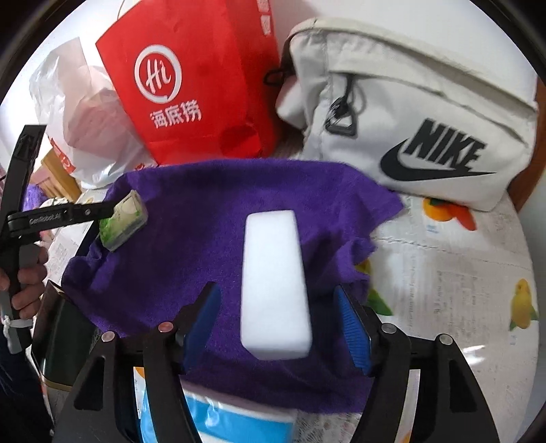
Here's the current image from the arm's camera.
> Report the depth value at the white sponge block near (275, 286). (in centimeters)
approx. 9.9 cm
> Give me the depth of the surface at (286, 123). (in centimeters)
approx. 28.2 cm
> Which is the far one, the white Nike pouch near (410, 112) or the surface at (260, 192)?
the surface at (260, 192)
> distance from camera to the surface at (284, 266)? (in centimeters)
approx. 10.4 cm
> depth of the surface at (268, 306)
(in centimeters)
approx. 9.3 cm
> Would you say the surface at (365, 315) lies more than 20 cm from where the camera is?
no
